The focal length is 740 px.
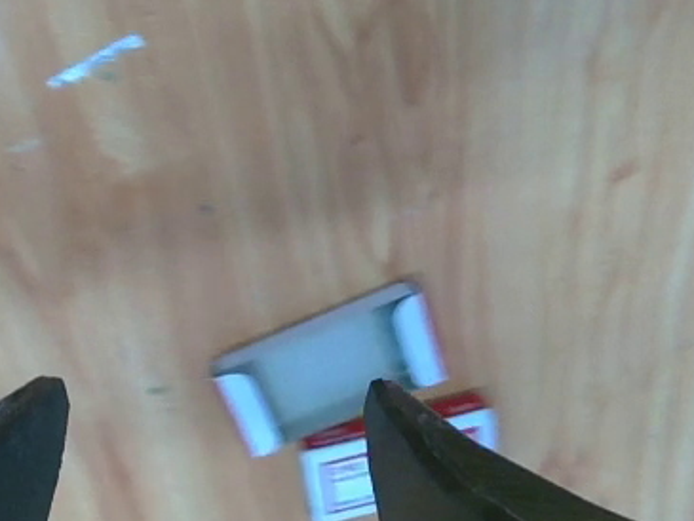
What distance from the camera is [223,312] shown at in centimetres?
23.2

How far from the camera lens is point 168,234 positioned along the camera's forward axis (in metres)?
0.214

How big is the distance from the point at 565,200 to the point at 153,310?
13.6 centimetres

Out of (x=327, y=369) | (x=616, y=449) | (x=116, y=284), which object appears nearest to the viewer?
(x=116, y=284)

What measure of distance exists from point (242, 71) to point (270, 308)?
76 mm

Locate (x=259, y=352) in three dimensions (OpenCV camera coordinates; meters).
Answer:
(-0.028, 0.030, 0.237)

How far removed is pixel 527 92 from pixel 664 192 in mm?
66

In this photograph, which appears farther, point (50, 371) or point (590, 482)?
point (590, 482)

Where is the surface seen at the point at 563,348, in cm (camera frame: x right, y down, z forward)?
(7.8, 3.3, 28.0)

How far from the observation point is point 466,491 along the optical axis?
90 mm

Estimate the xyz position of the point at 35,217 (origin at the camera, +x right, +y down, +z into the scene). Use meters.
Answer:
(-0.088, -0.012, 0.200)

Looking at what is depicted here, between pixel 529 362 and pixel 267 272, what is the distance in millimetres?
108

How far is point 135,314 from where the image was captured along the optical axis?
0.223 m

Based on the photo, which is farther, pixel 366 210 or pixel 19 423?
pixel 366 210

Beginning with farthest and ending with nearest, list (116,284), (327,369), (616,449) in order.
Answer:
(616,449) > (327,369) > (116,284)

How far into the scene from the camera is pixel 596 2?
220 millimetres

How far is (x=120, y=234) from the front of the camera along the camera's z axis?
0.210 meters

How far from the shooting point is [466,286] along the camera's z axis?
0.254 meters

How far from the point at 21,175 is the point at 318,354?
0.354 feet

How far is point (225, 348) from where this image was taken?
0.238 m

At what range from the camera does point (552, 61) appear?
22.5cm

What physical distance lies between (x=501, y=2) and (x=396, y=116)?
40 millimetres

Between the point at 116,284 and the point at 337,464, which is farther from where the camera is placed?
the point at 337,464
